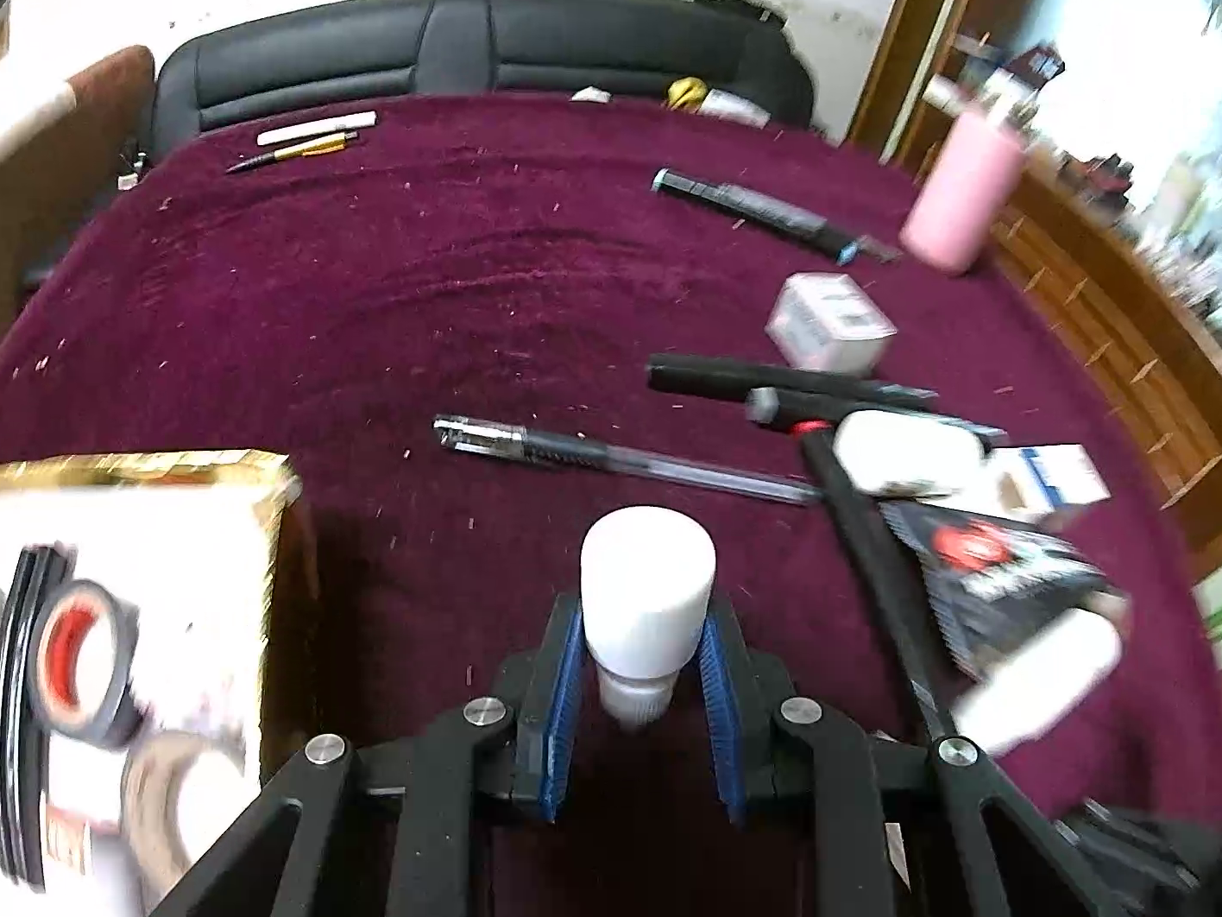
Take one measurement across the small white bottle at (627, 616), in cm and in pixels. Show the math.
Real span ≈ 2.5 cm
Edge pixels: (582, 616), (705, 616)
Apparent span = 705 - 582 = 123 px
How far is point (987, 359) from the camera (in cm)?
30.1
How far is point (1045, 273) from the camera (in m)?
0.716
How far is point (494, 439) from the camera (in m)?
0.182
